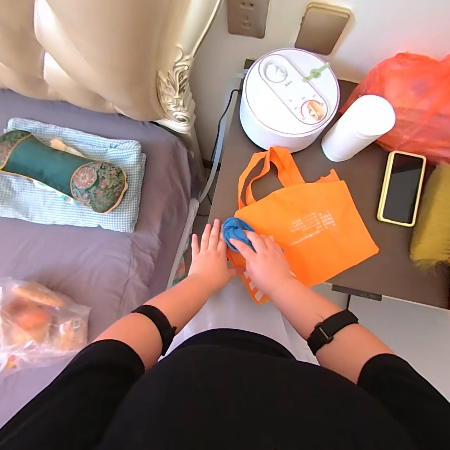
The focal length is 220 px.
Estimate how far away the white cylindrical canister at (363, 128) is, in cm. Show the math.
Edge pixels: (323, 152), (391, 104)
Actual size ≈ 17.9 cm
Size in the image = sqrt((391 - 323)^2 + (152 - 104)^2) = 83 px
Distance from the camera = focal length * actual size / size in the image = 220 * 17.9 / 83 = 47.4 cm
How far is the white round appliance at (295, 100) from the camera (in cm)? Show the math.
Edge pixels: (291, 48), (291, 153)
Actual size ≈ 23.3 cm
Size in the image = 153 - 48 = 105 px
Distance from the camera = focal length * actual size / size in the image = 220 * 23.3 / 105 = 48.8 cm
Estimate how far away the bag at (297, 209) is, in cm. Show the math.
Edge pixels: (252, 155), (359, 263)
Actual size ≈ 34.6 cm
Size in the image = sqrt((359 - 252)^2 + (263 - 155)^2) = 152 px
Distance from the camera = focal length * actual size / size in the image = 220 * 34.6 / 152 = 50.1 cm
